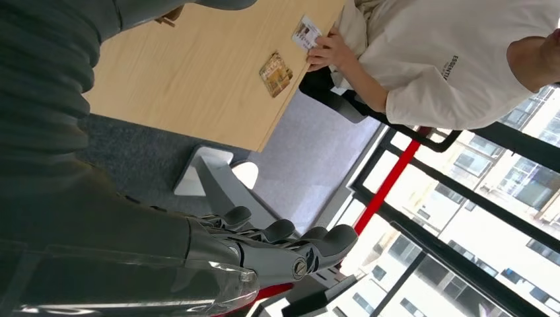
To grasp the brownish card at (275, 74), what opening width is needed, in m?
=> around 0.065 meters
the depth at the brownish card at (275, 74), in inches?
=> around 23.6 inches
